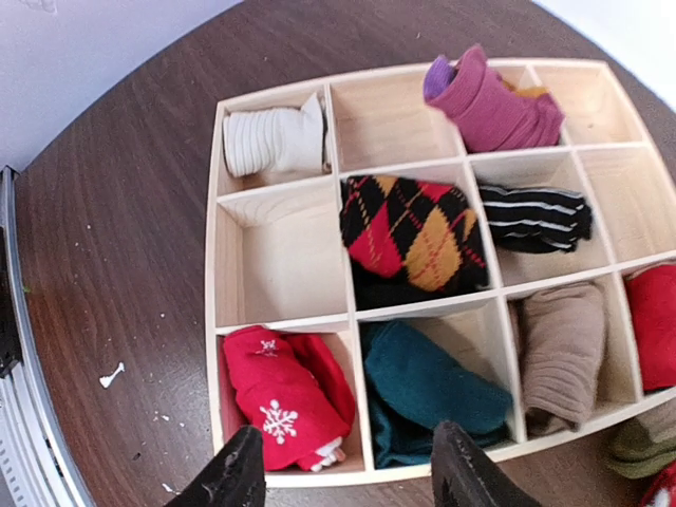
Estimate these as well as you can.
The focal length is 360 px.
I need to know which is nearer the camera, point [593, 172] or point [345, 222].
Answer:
point [345, 222]
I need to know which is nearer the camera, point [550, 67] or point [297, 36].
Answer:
point [550, 67]
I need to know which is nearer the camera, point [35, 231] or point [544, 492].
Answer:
point [544, 492]
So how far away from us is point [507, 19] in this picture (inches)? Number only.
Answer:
12.9
